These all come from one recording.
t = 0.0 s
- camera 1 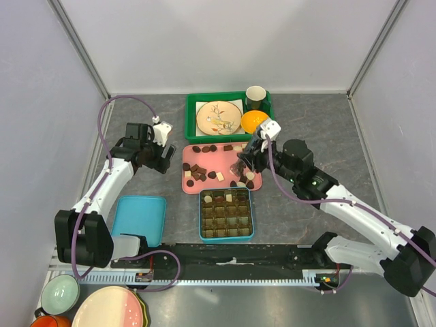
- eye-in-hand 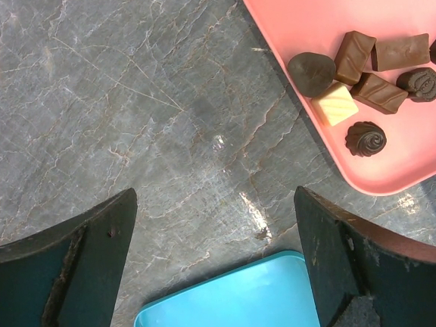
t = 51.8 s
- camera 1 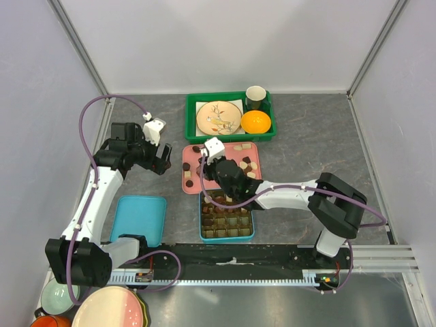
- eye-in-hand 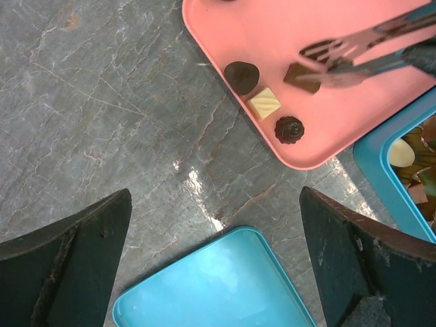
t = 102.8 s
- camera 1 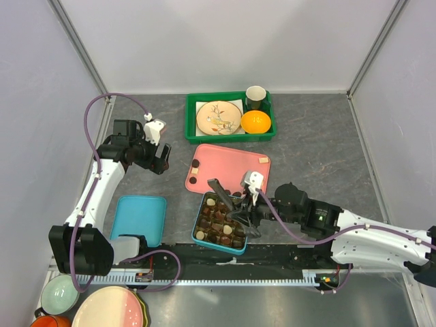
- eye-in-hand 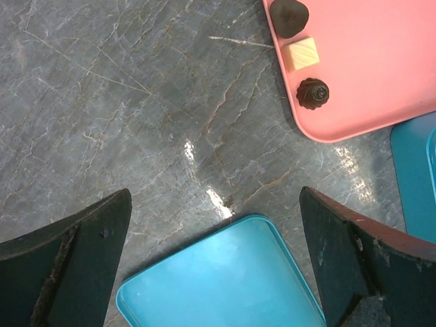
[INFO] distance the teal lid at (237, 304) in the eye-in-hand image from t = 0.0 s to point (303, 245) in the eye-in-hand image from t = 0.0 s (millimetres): 182
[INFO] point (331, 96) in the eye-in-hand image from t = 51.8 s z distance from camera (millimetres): 305
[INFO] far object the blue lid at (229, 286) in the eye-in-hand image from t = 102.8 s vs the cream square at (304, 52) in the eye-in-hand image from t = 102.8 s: blue lid
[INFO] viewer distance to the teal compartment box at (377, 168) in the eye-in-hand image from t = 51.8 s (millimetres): 275
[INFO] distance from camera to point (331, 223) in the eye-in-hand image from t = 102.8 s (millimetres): 109
